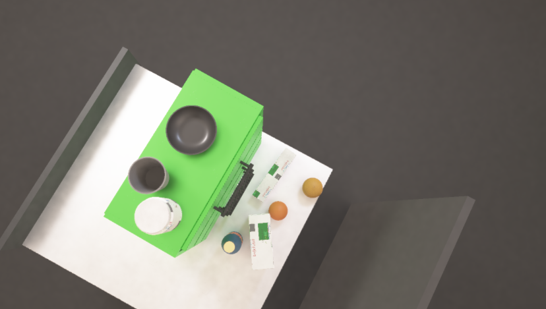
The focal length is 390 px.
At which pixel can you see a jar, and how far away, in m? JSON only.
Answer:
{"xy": [157, 215], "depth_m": 0.777}

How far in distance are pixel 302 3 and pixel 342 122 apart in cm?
69.8

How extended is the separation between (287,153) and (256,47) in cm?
96.4

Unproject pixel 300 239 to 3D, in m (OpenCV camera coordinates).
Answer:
(0.137, 0.427, 1.933)

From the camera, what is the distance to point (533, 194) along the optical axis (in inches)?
79.47

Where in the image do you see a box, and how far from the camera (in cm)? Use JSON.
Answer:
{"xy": [274, 174], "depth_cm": 128.9}

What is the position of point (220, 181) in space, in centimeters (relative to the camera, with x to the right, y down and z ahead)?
(-12.6, 6.5, 92.8)

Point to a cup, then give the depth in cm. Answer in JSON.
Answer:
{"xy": [148, 175], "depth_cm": 90.2}

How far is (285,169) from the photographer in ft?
4.24

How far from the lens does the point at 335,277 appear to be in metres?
1.56

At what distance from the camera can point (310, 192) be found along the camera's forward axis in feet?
4.16

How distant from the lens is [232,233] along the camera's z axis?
117.8cm

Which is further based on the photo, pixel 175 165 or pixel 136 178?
pixel 175 165

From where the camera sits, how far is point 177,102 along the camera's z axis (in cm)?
93.4

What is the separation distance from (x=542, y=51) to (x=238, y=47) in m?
1.68

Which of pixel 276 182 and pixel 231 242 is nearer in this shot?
pixel 231 242

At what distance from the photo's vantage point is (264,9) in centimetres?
210.0

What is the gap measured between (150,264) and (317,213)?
0.93 m

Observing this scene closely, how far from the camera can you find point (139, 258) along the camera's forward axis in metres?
1.27

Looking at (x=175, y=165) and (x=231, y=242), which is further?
(x=231, y=242)
